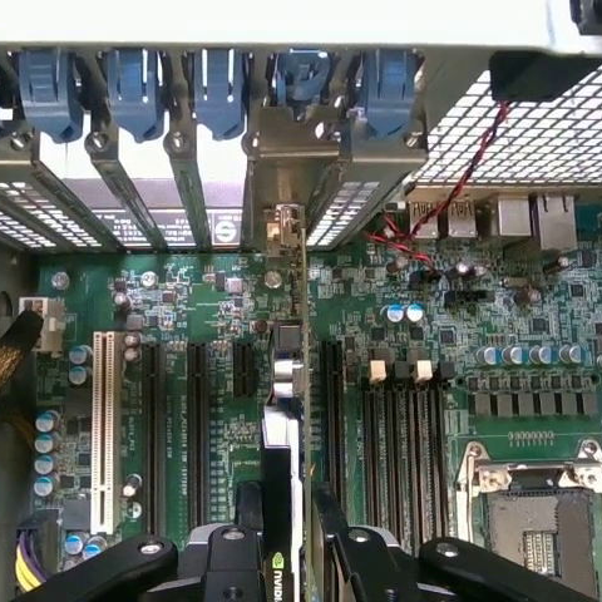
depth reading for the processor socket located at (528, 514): 225 millimetres
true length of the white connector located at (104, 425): 86 millimetres
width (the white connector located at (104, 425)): 13 millimetres
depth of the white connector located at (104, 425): 217 millimetres
